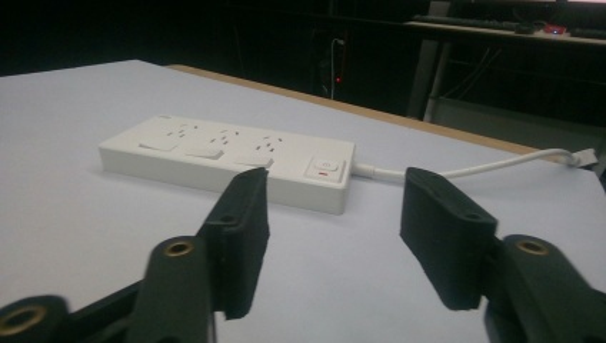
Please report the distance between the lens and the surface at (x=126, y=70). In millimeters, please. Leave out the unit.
604

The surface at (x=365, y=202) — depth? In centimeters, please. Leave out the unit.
26.2

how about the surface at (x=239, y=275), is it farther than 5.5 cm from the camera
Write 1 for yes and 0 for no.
1

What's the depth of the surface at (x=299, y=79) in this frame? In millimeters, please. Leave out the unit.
1828

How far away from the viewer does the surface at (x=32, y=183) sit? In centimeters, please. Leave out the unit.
25.1

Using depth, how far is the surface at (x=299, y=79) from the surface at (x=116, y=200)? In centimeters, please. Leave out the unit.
169.0

